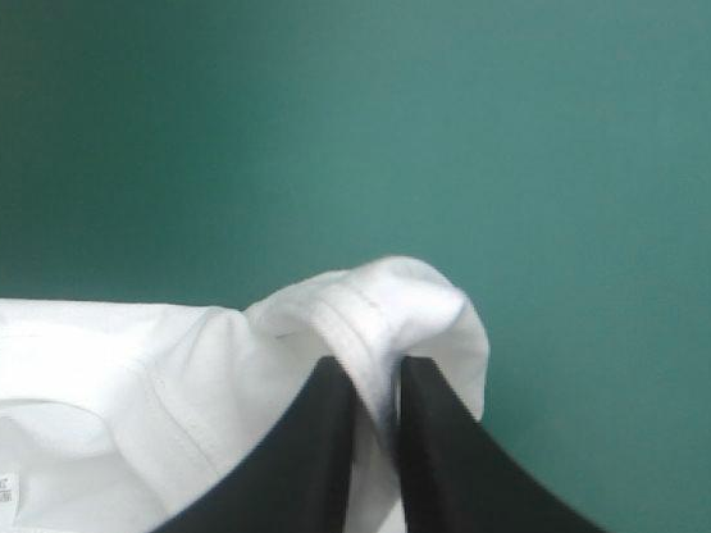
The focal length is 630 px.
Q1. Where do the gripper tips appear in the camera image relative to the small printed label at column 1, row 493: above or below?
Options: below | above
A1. above

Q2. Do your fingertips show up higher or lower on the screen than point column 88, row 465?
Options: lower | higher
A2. higher

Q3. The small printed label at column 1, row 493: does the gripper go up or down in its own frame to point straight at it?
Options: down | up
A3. down

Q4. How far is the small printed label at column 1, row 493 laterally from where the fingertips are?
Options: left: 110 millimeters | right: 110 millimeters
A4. left: 110 millimeters

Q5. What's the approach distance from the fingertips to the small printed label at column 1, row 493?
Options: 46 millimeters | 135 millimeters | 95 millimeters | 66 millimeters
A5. 46 millimeters

